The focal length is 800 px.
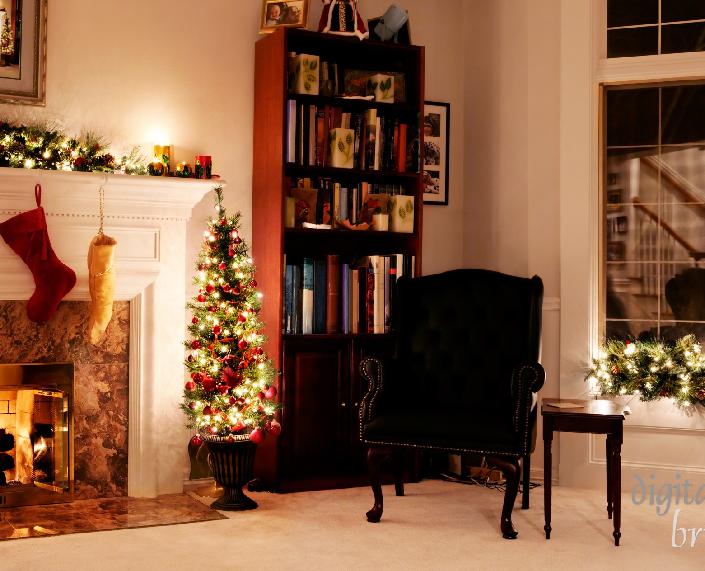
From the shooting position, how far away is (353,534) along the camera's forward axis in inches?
130

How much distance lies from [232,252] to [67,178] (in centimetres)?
80

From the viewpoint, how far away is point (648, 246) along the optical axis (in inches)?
164

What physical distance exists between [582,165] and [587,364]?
3.44ft

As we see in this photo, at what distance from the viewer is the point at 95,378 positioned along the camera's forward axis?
3.83 meters

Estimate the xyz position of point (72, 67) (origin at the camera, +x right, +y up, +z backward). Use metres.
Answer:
(-1.34, 1.05, -3.91)

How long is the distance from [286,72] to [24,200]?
137 cm

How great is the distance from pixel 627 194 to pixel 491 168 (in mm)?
779

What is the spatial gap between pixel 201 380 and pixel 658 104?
8.91 ft

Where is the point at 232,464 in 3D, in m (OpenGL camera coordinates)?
(-0.54, -0.81, -3.65)

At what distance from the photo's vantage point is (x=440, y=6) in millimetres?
4732

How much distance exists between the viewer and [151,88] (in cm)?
406

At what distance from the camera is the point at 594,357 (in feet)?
13.7

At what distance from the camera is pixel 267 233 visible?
13.5ft

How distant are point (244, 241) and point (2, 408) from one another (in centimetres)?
136

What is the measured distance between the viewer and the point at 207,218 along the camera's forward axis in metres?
4.15

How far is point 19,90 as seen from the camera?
3797 millimetres

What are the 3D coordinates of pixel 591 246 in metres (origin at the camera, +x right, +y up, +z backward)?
(1.27, 0.21, -4.21)
